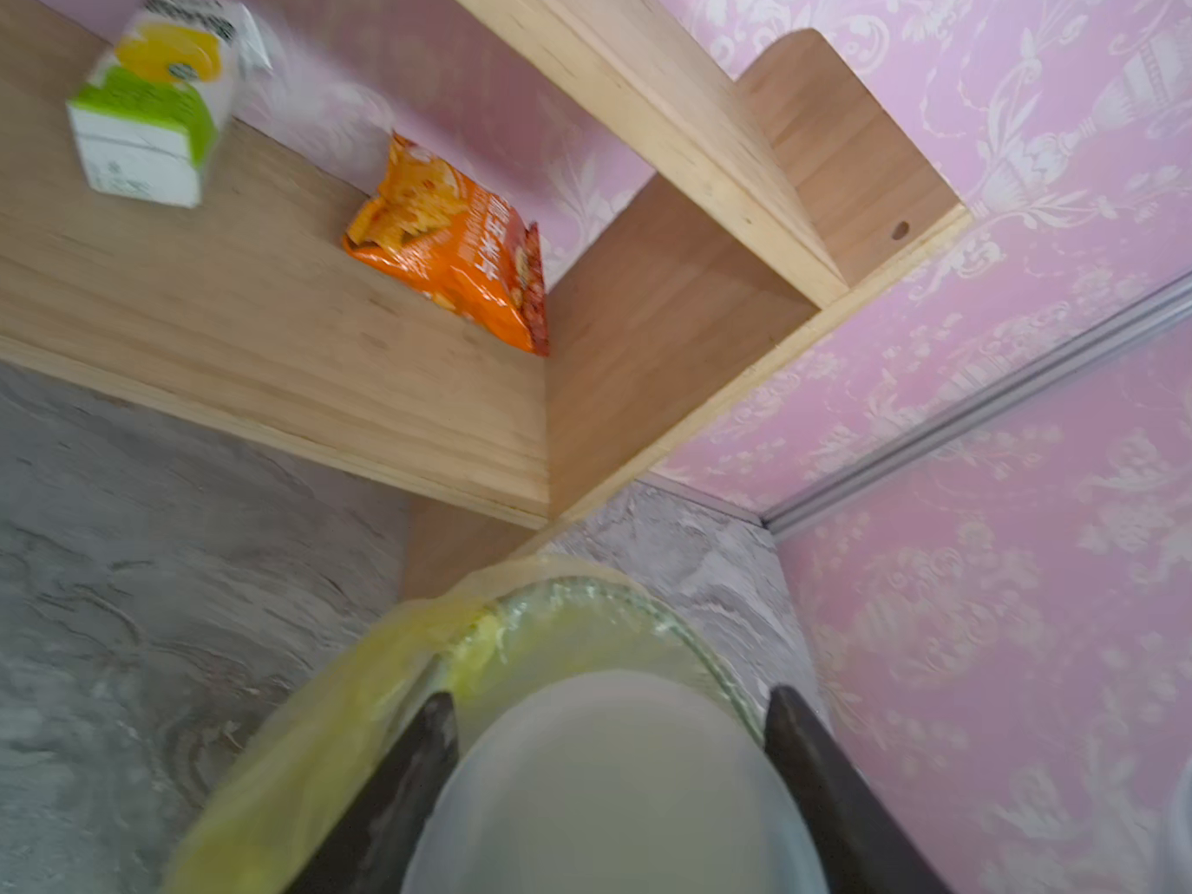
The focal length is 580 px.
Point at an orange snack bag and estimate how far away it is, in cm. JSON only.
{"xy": [438, 233], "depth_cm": 36.9}
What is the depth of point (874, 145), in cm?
27.1
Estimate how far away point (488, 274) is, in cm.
38.1
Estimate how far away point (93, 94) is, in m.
0.254
